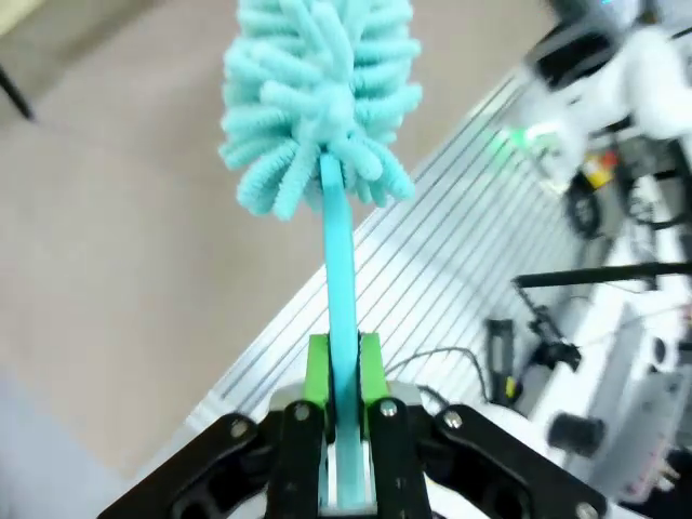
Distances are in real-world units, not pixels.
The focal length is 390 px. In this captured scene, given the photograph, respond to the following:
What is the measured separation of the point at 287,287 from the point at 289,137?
0.339 m

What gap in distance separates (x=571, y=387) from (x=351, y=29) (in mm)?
831

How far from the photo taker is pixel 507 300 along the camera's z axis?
773 millimetres

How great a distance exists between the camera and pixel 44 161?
344 millimetres

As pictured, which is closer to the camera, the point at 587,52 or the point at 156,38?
the point at 156,38

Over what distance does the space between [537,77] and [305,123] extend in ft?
3.271

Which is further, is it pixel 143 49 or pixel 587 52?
pixel 587 52

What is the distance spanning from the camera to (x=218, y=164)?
42.8cm

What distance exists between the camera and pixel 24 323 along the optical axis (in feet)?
1.079

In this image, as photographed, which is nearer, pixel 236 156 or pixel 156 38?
pixel 236 156

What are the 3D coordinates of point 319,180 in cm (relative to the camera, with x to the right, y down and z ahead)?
(-1.0, -3.0, 13.2)

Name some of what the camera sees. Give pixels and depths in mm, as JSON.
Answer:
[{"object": "ribbed metal plate", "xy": [455, 248], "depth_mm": 729}, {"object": "fluffy teal duster", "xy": [318, 97], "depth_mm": 114}]

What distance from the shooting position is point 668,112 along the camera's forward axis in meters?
0.478

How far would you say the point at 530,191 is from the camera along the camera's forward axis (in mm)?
818

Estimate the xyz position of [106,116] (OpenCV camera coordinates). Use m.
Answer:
(-0.282, -0.175, 0.374)

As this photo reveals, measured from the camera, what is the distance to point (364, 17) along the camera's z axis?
0.118m

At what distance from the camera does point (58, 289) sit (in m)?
0.350

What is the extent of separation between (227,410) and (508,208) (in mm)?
673
